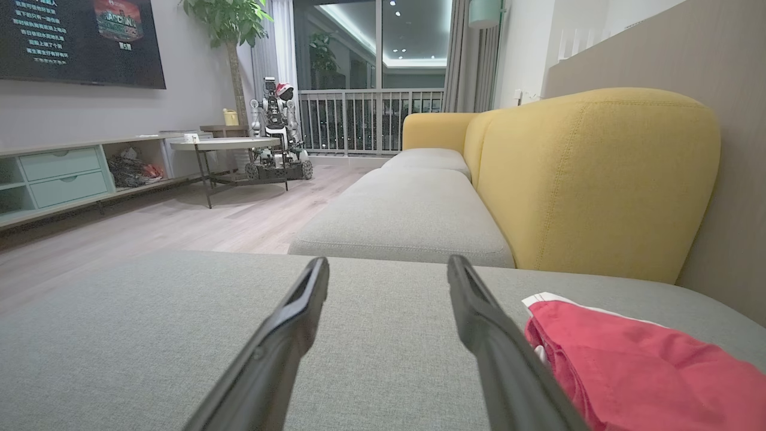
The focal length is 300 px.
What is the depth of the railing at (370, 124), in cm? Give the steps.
True span ≈ 83.9 cm
Edge pixels: (370, 89), (371, 153)
Apparent span = √((371 − 370)² + (153 − 89)²) = 64 px
Depth = focal length × true span ÷ apparent span = 300 × 83.9 ÷ 64 = 393.3 cm
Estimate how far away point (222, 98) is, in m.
3.276
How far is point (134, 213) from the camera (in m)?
2.099
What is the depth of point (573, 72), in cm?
127.3
